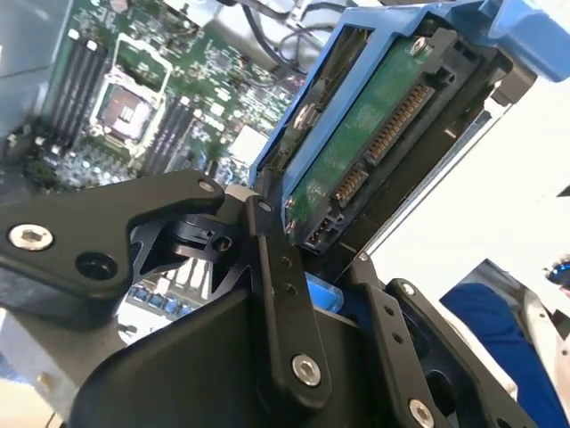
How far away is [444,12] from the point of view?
0.305 feet

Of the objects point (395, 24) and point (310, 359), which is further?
point (395, 24)

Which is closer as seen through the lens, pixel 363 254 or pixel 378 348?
pixel 378 348

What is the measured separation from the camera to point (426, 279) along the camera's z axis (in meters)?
0.652

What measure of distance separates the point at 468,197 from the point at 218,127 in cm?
40.4

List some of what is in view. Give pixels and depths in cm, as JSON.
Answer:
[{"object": "disk", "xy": [374, 134], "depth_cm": 10.3}]

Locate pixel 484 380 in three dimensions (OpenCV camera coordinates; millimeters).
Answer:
(52, 43, 90)

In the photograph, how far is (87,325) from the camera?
6.5 cm

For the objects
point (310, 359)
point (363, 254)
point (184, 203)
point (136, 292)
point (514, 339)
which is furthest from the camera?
point (514, 339)

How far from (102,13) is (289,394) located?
483 millimetres

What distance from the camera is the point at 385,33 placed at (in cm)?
11.5

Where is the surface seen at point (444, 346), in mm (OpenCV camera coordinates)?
(45, 37, 98)

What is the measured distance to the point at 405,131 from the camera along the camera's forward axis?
9.9 centimetres

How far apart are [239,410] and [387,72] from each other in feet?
0.326

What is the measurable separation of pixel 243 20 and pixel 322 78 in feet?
1.044

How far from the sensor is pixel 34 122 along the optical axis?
0.462 m

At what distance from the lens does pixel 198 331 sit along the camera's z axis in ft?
0.233

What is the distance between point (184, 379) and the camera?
6.1cm
